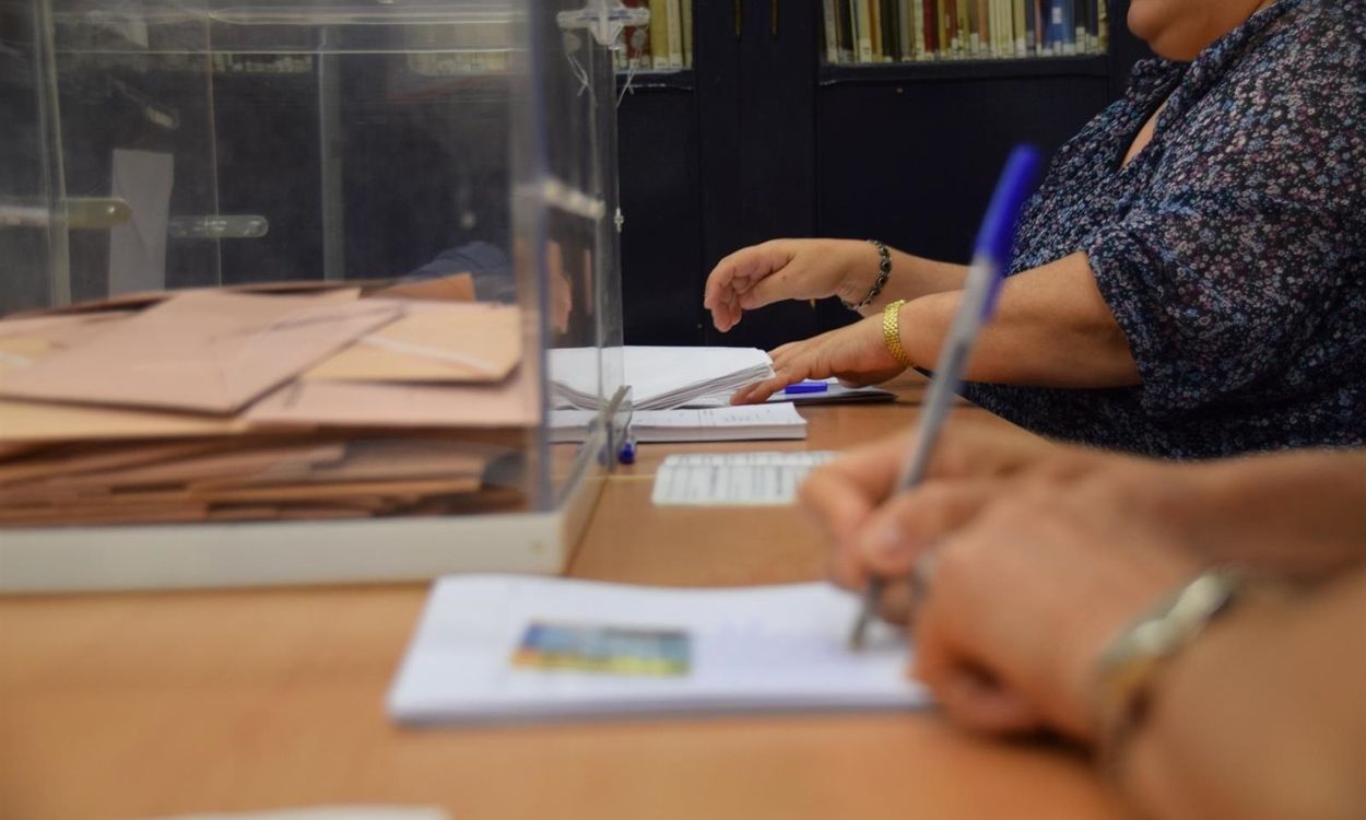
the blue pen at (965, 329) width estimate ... 0.3 inches
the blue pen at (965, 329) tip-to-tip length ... 6.1 inches
